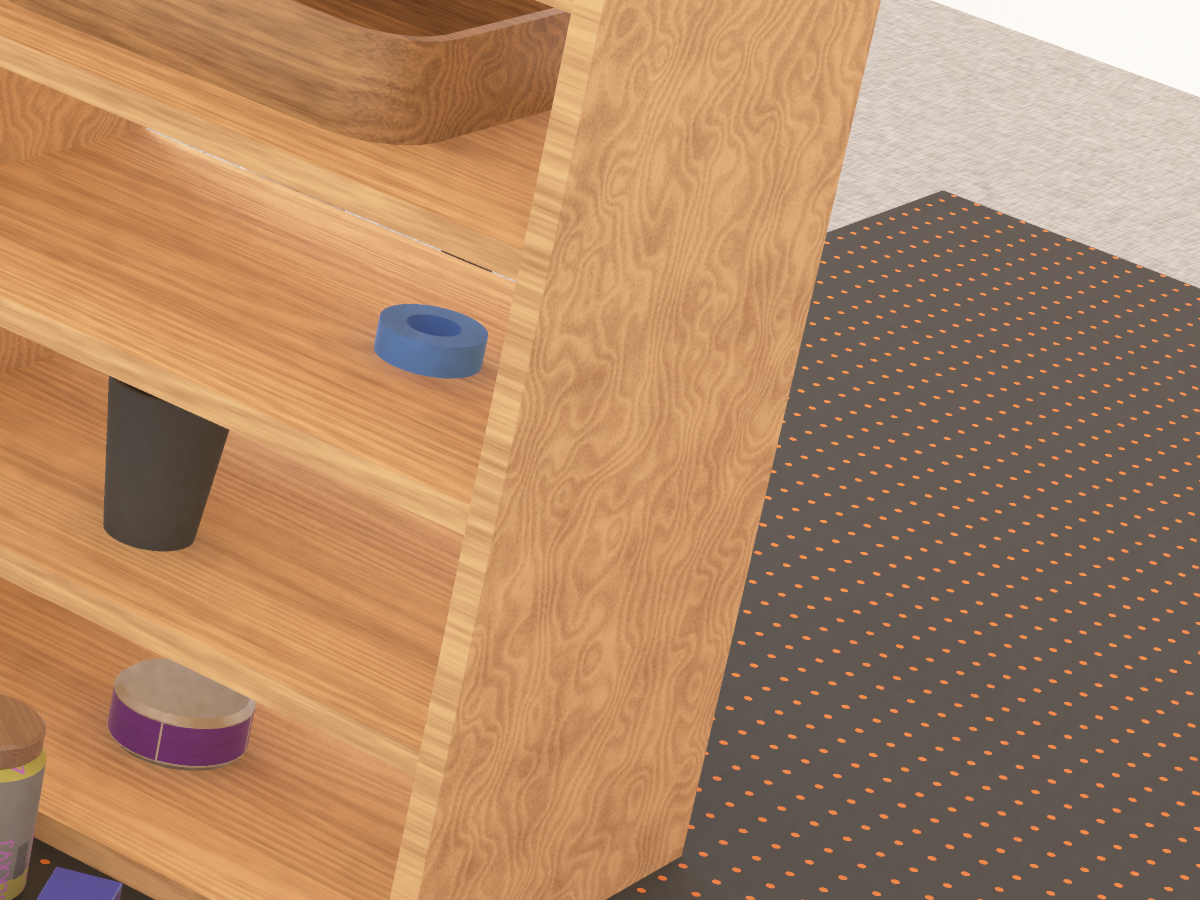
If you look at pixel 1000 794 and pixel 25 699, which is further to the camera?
pixel 1000 794

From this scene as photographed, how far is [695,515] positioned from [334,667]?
0.228 metres

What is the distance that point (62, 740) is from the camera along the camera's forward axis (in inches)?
99.03

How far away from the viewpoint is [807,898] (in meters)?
2.556

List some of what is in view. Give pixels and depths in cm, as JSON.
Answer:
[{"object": "can", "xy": [178, 717], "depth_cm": 249.6}, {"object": "cup", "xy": [156, 469], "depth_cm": 241.2}]

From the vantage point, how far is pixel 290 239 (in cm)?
253.8

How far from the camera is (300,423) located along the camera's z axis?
227.6cm

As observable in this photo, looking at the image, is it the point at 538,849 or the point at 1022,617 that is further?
the point at 1022,617

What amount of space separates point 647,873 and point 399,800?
0.507 feet

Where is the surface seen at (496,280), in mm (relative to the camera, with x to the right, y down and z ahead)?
(-62, -101, 2543)

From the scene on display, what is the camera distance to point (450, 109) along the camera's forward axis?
90.43 inches

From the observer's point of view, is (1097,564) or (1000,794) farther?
(1097,564)

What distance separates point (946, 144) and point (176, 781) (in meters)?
4.072

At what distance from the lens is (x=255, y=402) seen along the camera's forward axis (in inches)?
90.18

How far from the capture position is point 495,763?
2.314m

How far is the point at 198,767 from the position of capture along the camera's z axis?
8.230ft

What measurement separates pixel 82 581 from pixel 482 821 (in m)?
0.266

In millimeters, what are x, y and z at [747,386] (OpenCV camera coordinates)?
(84, -36, 2410)
